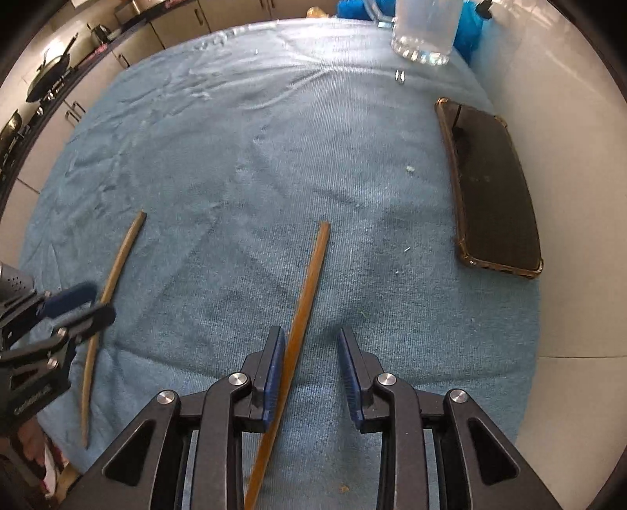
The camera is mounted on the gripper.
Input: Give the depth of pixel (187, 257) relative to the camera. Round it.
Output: 15 centimeters.
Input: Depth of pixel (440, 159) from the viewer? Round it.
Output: 15 centimeters.
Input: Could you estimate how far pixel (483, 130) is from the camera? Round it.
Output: 14 centimeters.
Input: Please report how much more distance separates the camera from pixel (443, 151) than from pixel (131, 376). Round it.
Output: 2 centimeters.
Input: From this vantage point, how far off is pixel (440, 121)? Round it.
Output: 15 centimeters.
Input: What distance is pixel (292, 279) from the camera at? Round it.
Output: 14 centimeters.
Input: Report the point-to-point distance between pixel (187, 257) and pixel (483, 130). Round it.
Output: 26 centimeters.
